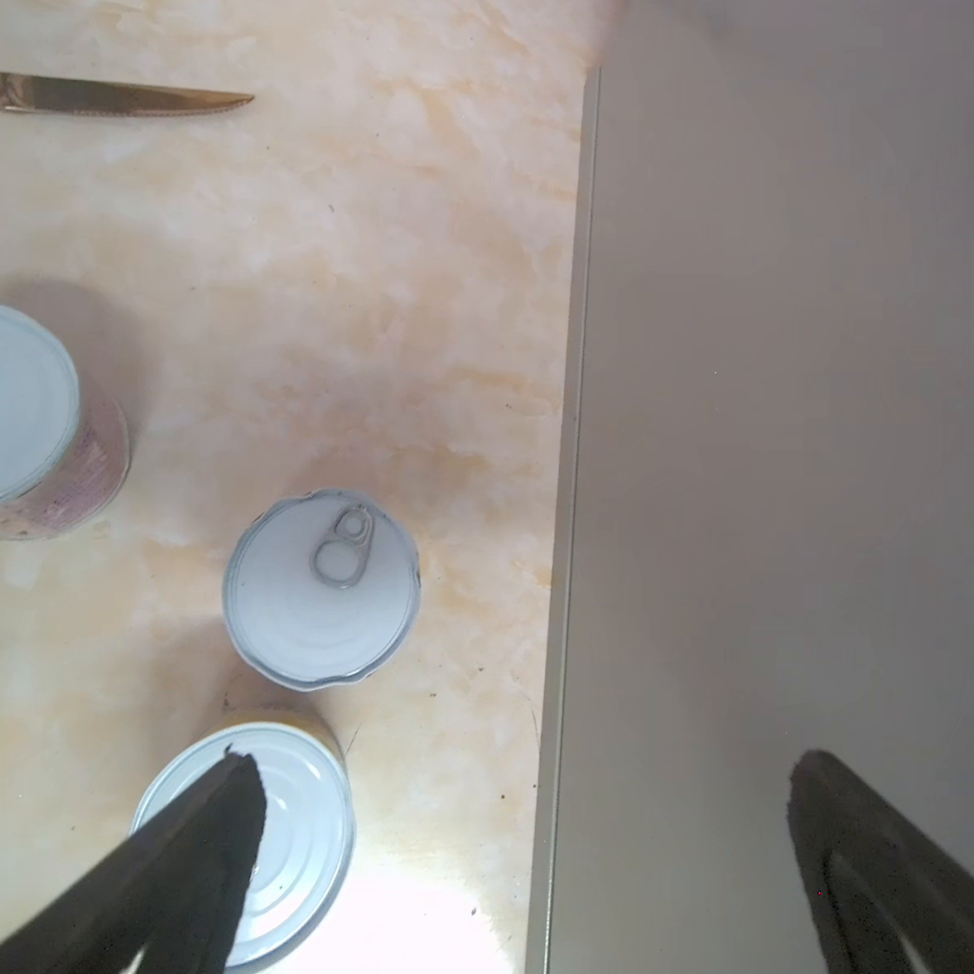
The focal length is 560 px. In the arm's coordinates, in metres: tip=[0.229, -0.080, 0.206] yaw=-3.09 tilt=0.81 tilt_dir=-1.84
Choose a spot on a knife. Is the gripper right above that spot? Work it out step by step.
Knife: at (78, 91)
Going straight down, the gripper lands at: (386, 700)
Offset right in the picture ≈ -0.178 m
Offset up in the picture ≈ 0.283 m
Picture right, in the arm's axes = (cos(yaw), sin(yaw)) = (cos(-3.09), sin(-3.09)) = (-0.999, -0.052)
Picture up, in the arm's axes = (-sin(yaw), cos(yaw)) = (0.052, -0.999)
Move = offset right × picture right + offset up × picture up = -0.178 × (-0.999, -0.052) + 0.283 × (0.052, -0.999) = (0.193, -0.273) m
New position = tip + move = (0.229, -0.080) + (0.193, -0.273) = (0.422, -0.353) m
Length of the move = √(0.193² + (-0.273)²) = 0.334 m
Lined up (within 0.02 m)? 0.334 ≥ 0.02, so no
